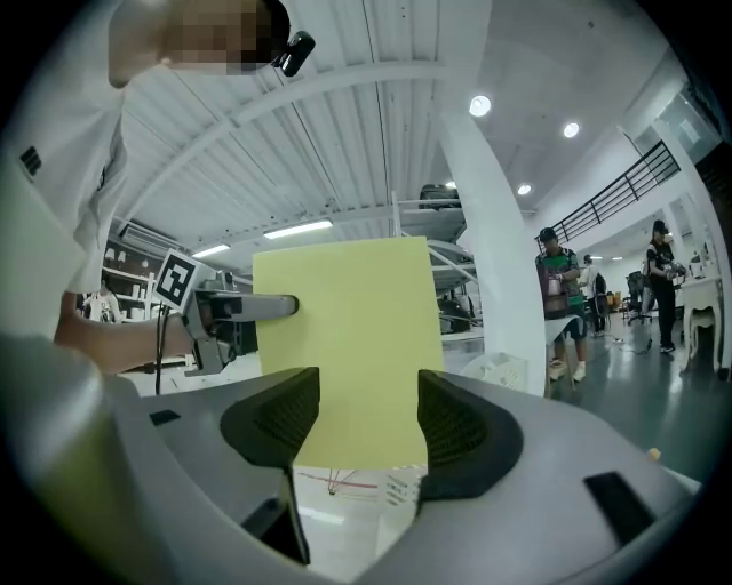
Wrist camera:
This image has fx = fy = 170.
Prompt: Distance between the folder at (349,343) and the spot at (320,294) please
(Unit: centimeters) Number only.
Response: 6.7

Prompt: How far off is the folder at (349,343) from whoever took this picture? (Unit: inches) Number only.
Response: 7.7

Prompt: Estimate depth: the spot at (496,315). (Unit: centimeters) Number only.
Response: 72.7

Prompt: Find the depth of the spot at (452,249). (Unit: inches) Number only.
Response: 44.6

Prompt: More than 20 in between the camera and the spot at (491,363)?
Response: no

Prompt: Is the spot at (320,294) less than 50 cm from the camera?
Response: yes

